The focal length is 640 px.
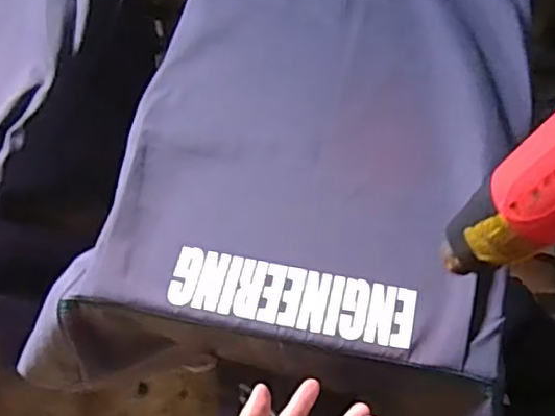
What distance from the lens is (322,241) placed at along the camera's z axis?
0.654 meters

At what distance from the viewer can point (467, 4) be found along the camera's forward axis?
0.809 m

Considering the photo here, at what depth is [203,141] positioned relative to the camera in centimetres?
72.0

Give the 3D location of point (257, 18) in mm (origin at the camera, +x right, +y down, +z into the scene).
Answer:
(-22, -237, 817)

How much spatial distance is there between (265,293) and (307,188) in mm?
129

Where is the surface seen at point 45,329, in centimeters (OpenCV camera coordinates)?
(-23.2, 12.5, 67.0)

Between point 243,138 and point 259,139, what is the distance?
0.057 feet

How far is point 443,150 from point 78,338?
0.434 metres

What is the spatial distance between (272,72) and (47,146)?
0.922ft

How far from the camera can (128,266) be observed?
25.57 inches

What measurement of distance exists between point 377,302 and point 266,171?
0.623ft

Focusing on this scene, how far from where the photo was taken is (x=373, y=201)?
0.675 m

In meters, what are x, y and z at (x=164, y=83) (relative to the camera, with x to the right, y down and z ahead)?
(-0.128, -0.144, 0.767)

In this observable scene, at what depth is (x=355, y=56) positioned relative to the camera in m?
0.785

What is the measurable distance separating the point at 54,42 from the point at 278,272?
419 millimetres

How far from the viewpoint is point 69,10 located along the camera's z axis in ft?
2.775

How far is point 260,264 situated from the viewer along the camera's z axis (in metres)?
0.644

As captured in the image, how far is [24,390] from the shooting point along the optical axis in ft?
4.581
